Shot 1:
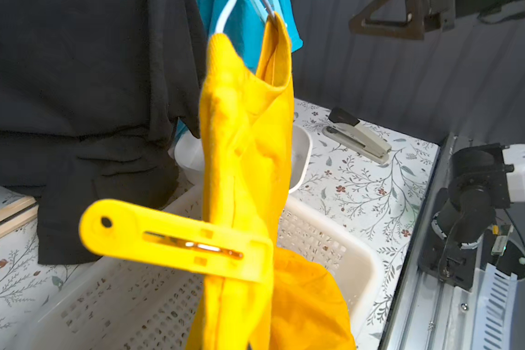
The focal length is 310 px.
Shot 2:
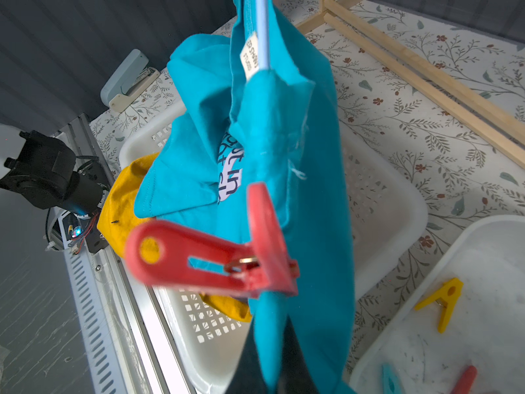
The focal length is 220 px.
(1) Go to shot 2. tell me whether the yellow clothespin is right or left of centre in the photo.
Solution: right
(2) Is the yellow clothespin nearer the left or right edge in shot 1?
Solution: left
